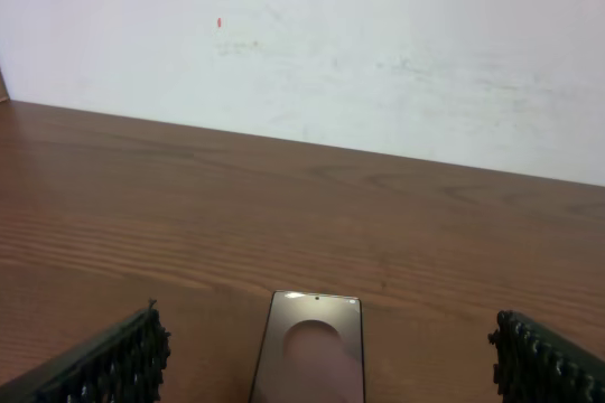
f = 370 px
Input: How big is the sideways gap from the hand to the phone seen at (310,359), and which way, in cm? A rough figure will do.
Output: left by 2
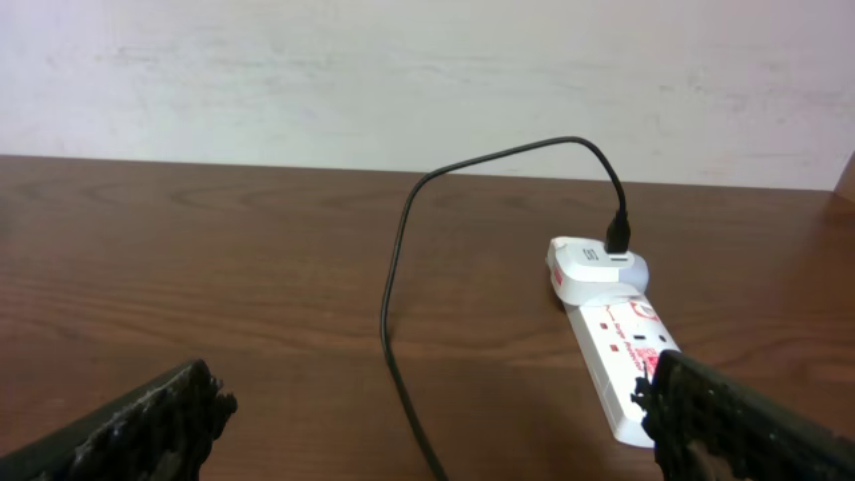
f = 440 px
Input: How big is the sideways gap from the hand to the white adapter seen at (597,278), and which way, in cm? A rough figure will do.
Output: right by 13
